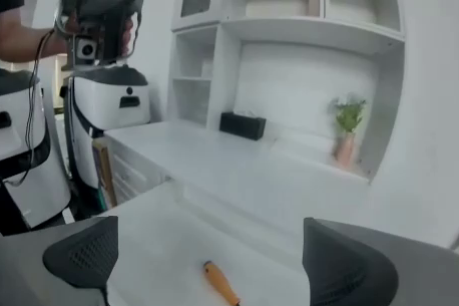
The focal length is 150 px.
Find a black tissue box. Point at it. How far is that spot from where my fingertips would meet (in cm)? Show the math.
Where the fingertips would meet: at (203, 216), depth: about 10.7 cm
Black tissue box: at (248, 127), depth: about 73.3 cm
Ahead = object depth - fingertip depth = 73.3 - 10.7 = 62.6 cm
Right of the fingertips: about 18.1 cm
Down from the fingertips: about -13.6 cm
Total distance = sqrt(ahead^2 + right^2 + down^2) = sqrt(62.6^2 + 18.1^2 + (-13.6)^2) = 66.6 cm
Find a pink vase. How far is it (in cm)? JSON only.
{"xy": [346, 148], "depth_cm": 52.8}
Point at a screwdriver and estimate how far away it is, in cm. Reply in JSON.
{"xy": [214, 275], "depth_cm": 23.6}
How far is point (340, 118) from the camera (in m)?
0.521
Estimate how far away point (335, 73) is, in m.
0.568
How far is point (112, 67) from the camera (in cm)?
77.3
